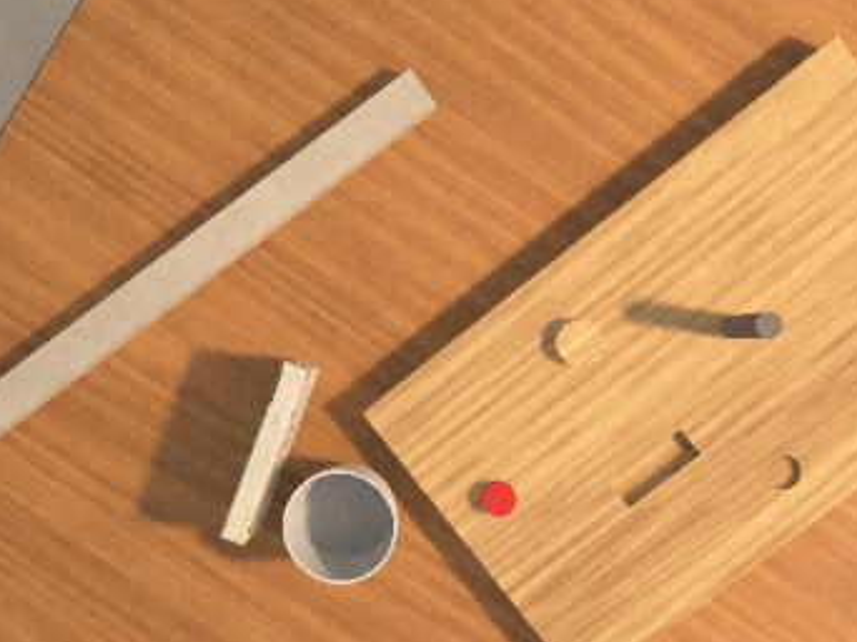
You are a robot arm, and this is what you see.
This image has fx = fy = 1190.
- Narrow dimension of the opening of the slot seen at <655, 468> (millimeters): 12
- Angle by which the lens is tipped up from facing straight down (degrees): 1
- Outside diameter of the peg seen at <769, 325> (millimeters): 9
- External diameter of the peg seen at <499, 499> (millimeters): 13
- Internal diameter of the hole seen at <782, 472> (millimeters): 13
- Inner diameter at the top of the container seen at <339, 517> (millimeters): 38
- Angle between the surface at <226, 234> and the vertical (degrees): 90
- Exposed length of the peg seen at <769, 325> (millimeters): 48
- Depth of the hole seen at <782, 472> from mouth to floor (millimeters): 4
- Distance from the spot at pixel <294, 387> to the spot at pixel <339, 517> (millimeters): 66
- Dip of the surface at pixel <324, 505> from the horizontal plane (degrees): 0
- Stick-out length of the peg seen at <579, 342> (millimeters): 7
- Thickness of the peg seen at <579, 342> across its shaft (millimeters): 16
